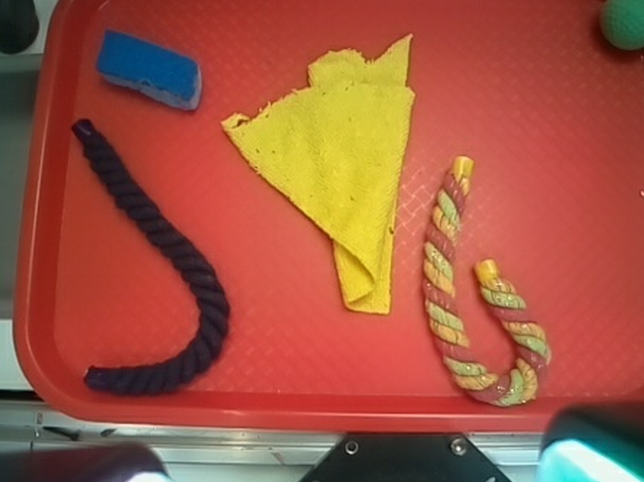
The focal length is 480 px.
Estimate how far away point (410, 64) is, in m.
0.297
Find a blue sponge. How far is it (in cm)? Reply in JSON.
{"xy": [151, 70], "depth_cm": 28.1}
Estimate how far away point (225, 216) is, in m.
0.286
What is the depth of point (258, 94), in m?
0.295
